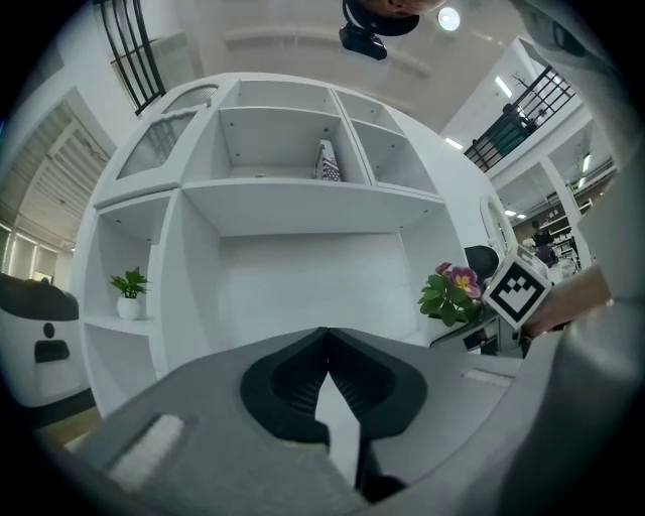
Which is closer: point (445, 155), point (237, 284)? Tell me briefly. Point (237, 284), it seems.
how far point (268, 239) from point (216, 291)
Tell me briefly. They're about 24.1 cm apart.
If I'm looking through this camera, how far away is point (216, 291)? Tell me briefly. 36.1 cm, roughly.
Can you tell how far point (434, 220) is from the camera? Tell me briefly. About 43.9 cm.
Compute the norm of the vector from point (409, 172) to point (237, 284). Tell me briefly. ~74.3 cm
